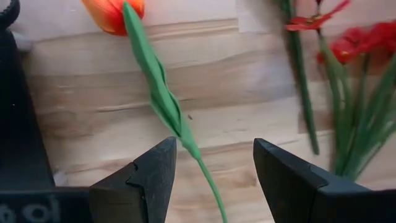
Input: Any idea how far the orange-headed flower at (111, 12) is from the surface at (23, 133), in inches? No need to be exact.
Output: about 4 in
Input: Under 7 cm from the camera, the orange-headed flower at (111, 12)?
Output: no
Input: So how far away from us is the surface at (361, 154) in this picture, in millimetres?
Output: about 177 mm
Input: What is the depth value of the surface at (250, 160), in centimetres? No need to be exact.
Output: about 17 cm
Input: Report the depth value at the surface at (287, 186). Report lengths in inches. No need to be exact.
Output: about 3 in
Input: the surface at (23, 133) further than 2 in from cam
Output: yes
